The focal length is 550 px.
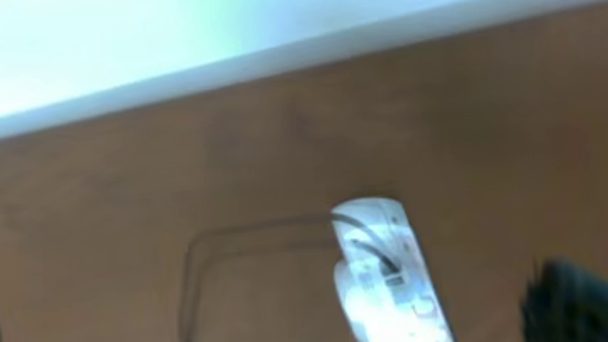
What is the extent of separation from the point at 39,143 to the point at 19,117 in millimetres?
44

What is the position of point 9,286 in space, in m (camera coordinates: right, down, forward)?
(-0.302, 0.120, 0.542)

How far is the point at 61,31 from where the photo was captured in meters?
0.51

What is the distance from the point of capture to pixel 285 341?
0.51 meters

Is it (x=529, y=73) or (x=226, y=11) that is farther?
(x=529, y=73)

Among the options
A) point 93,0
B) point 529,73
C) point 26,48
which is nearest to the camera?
point 93,0

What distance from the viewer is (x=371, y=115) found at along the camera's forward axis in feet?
1.95

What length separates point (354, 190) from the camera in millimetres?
561

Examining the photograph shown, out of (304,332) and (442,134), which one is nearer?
(304,332)

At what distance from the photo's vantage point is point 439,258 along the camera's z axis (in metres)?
0.54

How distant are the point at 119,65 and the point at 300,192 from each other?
0.24m

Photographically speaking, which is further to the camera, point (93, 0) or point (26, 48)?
point (26, 48)

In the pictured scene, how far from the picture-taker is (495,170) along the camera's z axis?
1.844 ft

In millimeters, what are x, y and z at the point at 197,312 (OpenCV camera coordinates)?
(-102, 133, 524)

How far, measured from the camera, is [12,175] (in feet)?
1.94

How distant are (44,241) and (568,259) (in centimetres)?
50.6

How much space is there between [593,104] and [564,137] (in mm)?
50

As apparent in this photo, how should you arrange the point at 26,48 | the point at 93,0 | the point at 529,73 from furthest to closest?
1. the point at 529,73
2. the point at 26,48
3. the point at 93,0

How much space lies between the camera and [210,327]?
0.52 metres

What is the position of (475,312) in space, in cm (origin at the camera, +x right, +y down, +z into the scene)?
(14.8, 12.3, 51.8)

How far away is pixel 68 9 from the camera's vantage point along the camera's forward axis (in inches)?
19.38

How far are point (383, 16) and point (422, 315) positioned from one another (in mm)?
324

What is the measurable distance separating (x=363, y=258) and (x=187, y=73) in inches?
11.44
